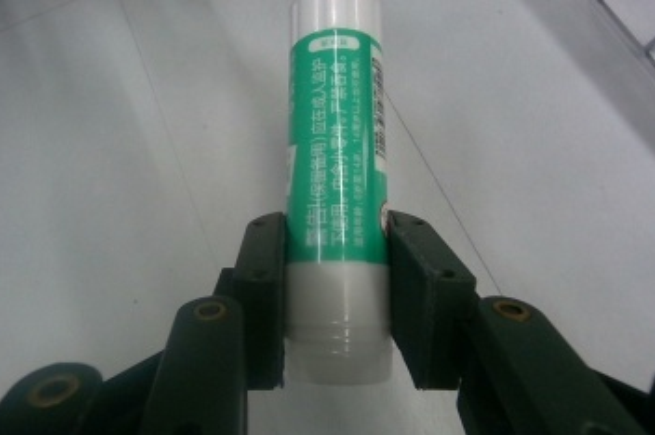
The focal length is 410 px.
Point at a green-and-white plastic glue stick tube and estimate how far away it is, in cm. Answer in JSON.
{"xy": [339, 348], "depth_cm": 7.6}
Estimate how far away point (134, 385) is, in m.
0.064
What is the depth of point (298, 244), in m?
0.081
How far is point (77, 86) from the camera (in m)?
0.185
